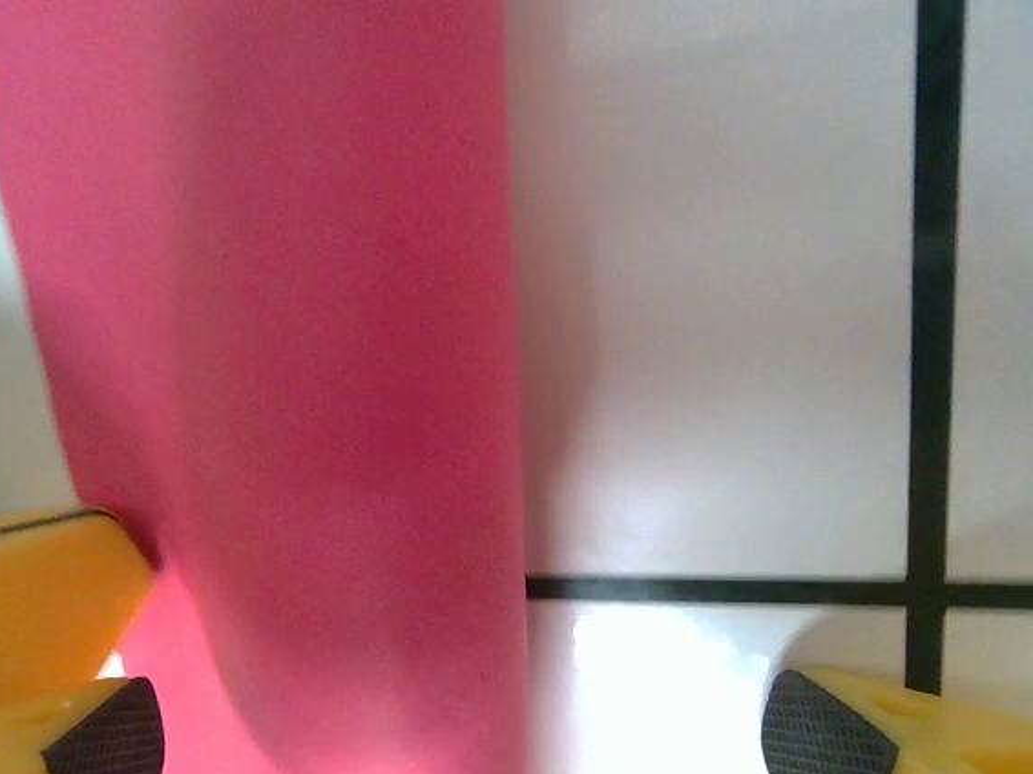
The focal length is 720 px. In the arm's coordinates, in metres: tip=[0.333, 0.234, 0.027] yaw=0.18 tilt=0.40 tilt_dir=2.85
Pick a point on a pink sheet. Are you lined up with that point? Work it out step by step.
Pink sheet: pixel (256, 190)
Spot straight below the gripper: (487, 671)
Error right in the image ≈ -0.028 m
Error up in the image ≈ 0.065 m
Image right, in the arm's axes = (cos(yaw), sin(yaw)) = (cos(0.18), sin(0.18)) = (0.984, 0.179)
Image up, in the arm's axes = (-sin(yaw), cos(yaw)) = (-0.179, 0.984)
Move = error right · image right + error up · image up = -0.028 · (0.984, 0.179) + 0.065 · (-0.179, 0.984) = (-0.039, 0.059) m
Goal = tip + move = (0.333, 0.234) + (-0.039, 0.059) = (0.294, 0.293) m
Length of the move = √((-0.039)² + 0.059²) = 0.071 m
Lined up (within 0.02 m)? 0.071 ≥ 0.02, so no
